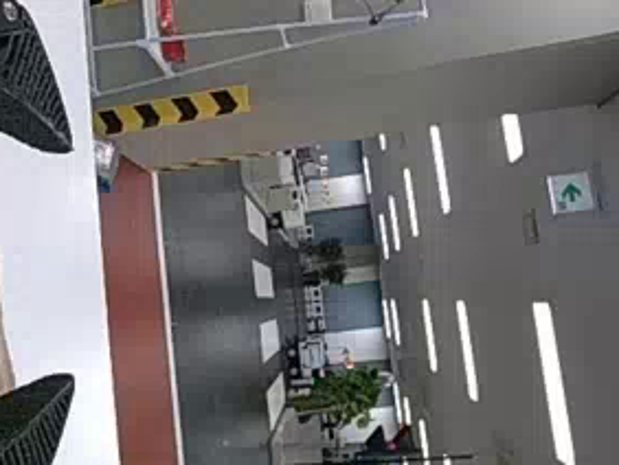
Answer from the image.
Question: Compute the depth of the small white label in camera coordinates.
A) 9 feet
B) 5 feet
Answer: A

